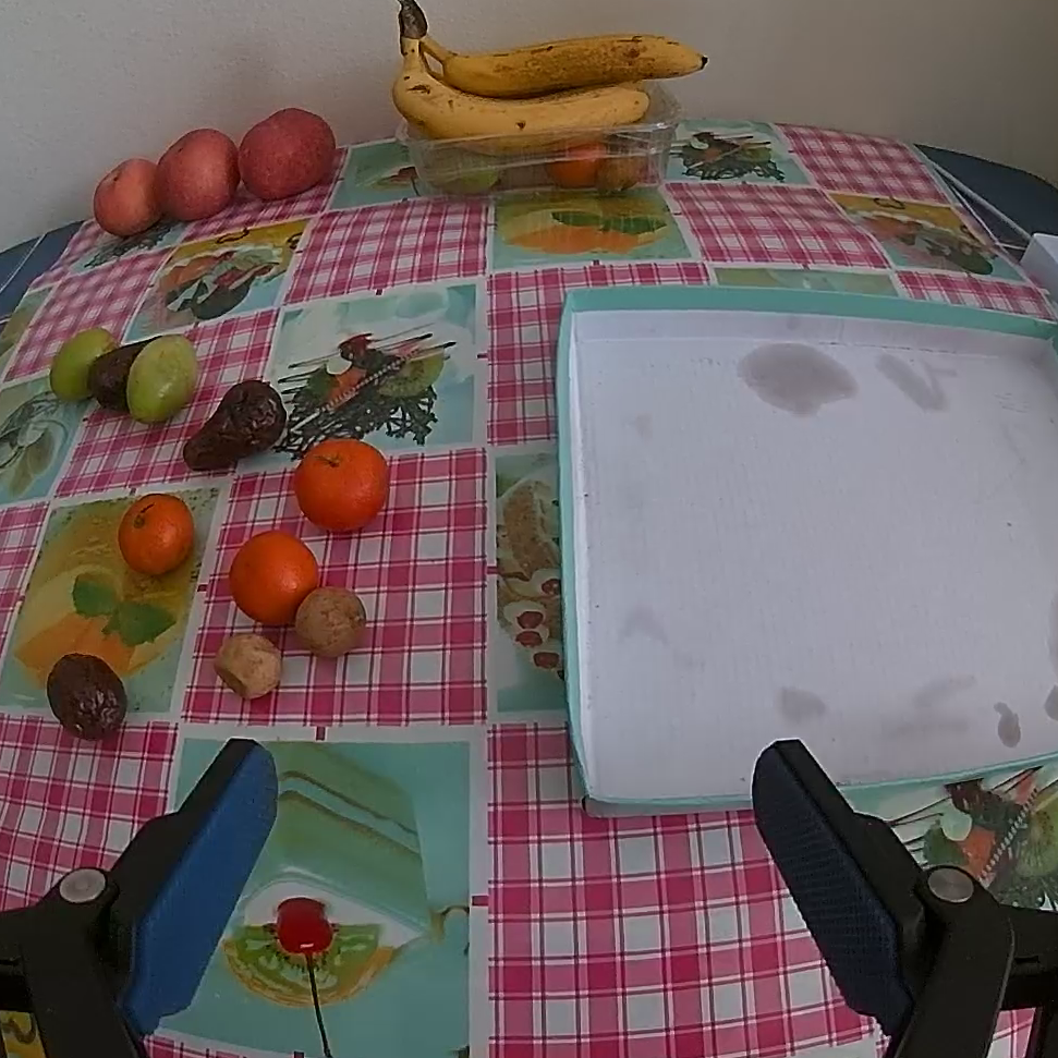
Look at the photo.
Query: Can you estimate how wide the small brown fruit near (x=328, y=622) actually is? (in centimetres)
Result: The small brown fruit near (x=328, y=622) is roughly 2.5cm across.
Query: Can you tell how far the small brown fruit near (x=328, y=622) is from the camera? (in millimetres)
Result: In camera coordinates, the small brown fruit near (x=328, y=622) has a depth of 232mm.
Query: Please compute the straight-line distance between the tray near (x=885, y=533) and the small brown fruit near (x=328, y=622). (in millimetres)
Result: Taking depth into account, the tray near (x=885, y=533) and the small brown fruit near (x=328, y=622) are 225mm apart.
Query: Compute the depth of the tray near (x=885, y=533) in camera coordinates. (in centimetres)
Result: The tray near (x=885, y=533) has a depth from the camera of 24.8cm.
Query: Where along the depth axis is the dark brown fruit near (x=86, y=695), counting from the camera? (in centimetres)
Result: The estimated depth of the dark brown fruit near (x=86, y=695) from the camera is 22.1cm.
